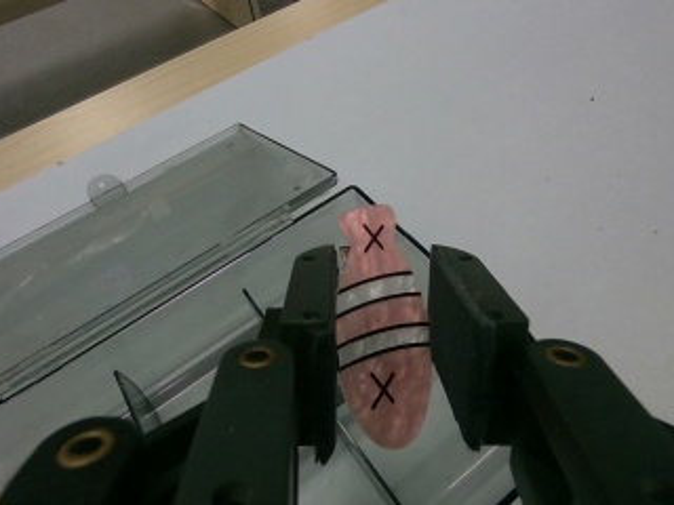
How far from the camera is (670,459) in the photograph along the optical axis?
0.164 ft

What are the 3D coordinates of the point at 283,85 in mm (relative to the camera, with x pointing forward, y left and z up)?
(322, 38, 118)

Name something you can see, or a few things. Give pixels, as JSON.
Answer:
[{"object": "clear compartment box", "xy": [161, 348]}]

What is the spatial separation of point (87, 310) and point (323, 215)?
0.125 meters

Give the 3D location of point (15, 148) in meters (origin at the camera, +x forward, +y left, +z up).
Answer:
(0.352, 0.246, 0.080)

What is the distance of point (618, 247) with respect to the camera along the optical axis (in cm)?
21.4

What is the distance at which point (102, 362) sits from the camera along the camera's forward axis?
176mm

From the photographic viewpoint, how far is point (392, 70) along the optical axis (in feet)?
1.045

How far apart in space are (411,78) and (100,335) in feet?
0.812

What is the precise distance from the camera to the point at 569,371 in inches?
2.59

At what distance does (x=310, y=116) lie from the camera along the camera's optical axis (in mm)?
299

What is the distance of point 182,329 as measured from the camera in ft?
0.640

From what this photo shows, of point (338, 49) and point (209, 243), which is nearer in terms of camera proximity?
point (209, 243)

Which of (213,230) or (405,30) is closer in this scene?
(213,230)

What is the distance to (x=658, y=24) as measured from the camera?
1.049 ft

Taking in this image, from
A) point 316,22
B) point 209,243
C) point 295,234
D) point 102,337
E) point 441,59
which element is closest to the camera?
point 102,337

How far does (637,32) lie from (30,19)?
261.1cm
